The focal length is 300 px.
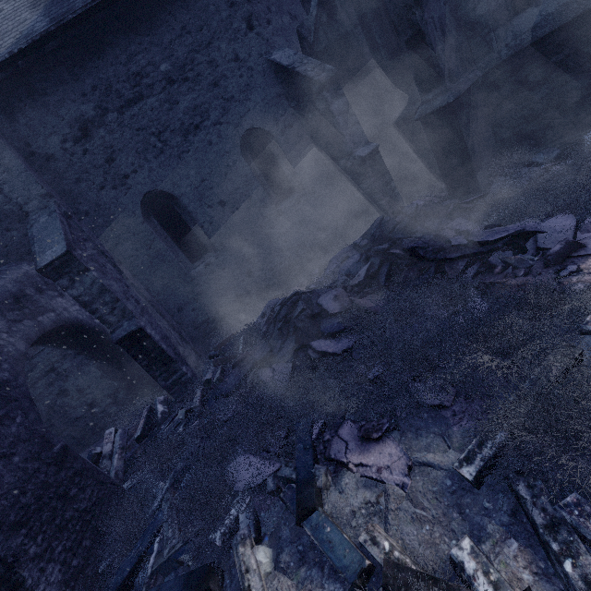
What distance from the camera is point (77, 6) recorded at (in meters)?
5.82

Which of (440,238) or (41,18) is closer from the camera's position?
(440,238)

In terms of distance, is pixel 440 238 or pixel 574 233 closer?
pixel 574 233

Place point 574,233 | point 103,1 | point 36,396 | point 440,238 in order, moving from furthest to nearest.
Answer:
point 36,396 > point 103,1 > point 440,238 > point 574,233

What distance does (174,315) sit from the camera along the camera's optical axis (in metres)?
7.96

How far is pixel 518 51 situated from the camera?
538 cm

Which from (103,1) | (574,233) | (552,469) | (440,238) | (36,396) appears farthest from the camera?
(36,396)

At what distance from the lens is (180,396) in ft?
22.0

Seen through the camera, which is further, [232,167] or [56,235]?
[232,167]

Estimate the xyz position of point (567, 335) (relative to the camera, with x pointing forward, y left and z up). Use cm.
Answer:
(284, -262, -39)

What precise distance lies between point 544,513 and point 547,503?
8 cm

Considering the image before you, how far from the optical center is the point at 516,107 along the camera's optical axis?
19.1 ft

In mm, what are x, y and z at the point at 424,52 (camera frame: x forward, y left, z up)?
(5184, -2260, 4268)

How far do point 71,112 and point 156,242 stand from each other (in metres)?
3.09

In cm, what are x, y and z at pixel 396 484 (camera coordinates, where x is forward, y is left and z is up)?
(286, -98, -183)

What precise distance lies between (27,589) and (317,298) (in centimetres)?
530

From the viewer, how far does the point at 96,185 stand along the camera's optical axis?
6.75 m

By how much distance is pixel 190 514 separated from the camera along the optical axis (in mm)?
3916

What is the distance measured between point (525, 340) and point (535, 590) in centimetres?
209

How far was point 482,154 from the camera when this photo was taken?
595cm

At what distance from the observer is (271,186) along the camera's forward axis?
8.02 m

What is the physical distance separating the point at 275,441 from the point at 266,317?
3.50 meters

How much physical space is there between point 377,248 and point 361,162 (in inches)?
106
